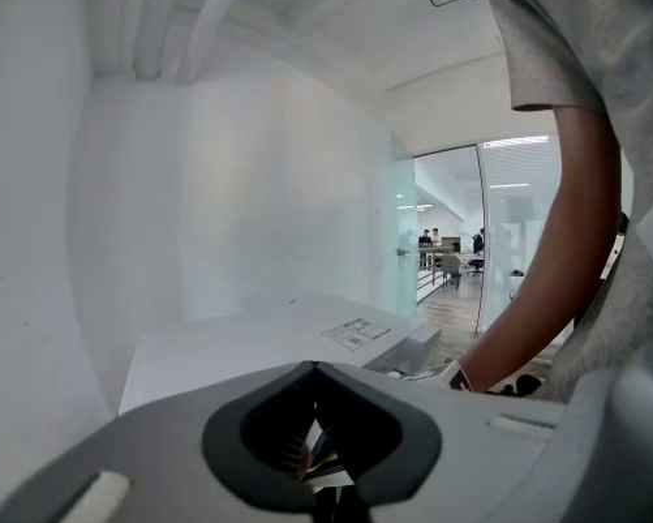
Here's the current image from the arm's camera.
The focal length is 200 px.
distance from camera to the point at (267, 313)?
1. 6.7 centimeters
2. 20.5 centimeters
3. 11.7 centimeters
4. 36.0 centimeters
4

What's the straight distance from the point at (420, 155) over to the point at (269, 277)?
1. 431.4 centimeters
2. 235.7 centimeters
2

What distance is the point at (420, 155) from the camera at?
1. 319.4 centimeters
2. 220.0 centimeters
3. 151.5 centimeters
2

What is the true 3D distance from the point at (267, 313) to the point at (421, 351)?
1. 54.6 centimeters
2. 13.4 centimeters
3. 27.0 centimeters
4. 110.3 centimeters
3

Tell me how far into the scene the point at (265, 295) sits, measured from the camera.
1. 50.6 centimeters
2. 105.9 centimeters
2

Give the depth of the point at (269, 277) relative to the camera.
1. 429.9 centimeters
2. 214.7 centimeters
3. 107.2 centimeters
3

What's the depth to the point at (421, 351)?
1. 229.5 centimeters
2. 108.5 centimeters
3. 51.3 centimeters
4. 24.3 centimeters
4

